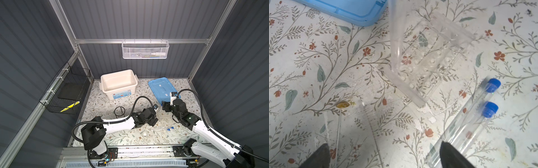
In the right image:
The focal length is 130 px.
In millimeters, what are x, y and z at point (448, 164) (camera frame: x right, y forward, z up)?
(28, 91, -48)

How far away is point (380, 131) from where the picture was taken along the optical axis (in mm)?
196

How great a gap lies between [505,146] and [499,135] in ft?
0.05

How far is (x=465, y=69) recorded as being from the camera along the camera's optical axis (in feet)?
0.78

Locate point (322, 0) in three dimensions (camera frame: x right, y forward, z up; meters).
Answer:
(-0.172, 0.243, 0.166)

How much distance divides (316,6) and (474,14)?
321 mm

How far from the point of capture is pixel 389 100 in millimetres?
210

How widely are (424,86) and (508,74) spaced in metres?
0.14

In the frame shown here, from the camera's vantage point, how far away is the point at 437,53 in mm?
241

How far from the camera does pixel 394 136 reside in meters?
0.20

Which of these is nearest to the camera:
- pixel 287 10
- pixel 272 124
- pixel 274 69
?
pixel 272 124

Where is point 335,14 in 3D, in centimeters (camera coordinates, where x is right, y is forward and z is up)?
(-13.7, 23.6, 13.1)

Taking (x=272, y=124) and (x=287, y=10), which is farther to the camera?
(x=287, y=10)

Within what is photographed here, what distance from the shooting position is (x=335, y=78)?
21.0cm

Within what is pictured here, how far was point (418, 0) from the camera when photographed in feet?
0.89

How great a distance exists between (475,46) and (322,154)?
273mm

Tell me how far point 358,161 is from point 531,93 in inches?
11.28

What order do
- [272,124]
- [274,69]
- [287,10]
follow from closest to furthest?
[272,124] → [274,69] → [287,10]

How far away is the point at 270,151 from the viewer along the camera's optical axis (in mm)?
170

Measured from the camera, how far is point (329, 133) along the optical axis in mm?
186

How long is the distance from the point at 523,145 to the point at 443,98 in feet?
0.40

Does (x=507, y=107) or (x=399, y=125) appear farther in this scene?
(x=507, y=107)

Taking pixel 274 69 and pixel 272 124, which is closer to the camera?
pixel 272 124
